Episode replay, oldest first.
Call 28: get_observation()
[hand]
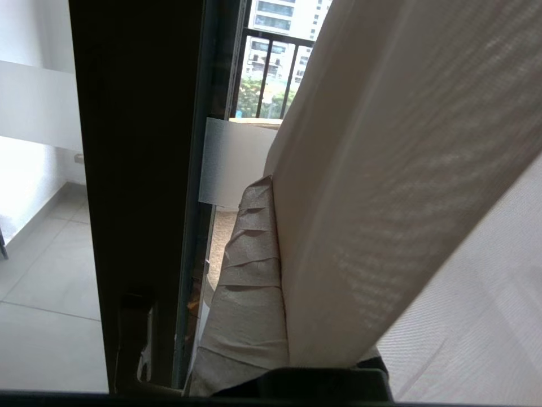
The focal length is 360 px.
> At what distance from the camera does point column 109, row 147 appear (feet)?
0.9 ft
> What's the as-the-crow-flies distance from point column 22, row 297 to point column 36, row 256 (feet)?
0.8 ft
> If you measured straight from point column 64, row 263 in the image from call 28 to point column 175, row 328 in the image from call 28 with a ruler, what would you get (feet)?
5.1 ft
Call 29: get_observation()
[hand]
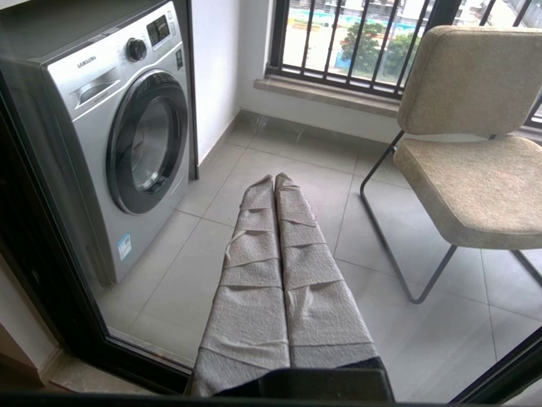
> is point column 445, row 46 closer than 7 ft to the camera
yes
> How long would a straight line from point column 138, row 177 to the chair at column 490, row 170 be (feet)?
4.0 ft
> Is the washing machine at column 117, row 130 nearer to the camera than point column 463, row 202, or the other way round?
the washing machine at column 117, row 130
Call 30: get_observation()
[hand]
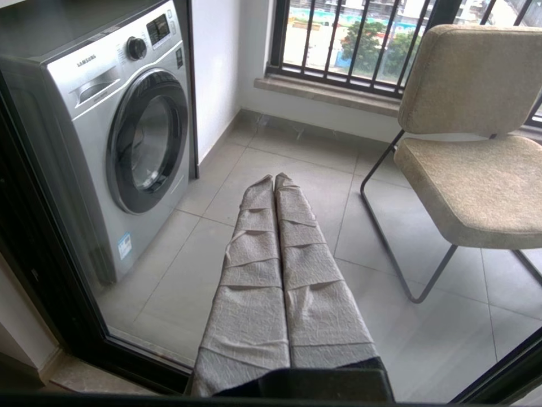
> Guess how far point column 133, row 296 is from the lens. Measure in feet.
4.1 ft
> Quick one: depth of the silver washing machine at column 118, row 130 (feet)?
3.2 ft
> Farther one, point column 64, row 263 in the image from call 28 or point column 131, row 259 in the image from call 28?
point column 64, row 263 in the image from call 28
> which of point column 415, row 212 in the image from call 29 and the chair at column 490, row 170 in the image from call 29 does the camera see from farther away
point column 415, row 212 in the image from call 29
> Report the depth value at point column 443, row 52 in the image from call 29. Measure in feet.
4.3 ft
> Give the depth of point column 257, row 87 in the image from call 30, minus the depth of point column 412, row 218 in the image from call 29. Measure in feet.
1.1 ft
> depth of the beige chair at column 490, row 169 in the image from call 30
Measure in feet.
4.5 ft
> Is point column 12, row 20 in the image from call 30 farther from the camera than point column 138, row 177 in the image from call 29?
no
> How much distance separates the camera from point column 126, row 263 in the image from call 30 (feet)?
4.1 ft
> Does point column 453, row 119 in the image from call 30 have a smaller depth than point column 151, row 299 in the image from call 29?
no
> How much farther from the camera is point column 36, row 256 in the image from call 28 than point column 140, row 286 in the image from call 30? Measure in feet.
1.2 ft
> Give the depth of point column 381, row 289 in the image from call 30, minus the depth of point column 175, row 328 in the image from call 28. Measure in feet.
3.4 ft
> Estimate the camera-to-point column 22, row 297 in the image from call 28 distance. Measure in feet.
4.8 ft
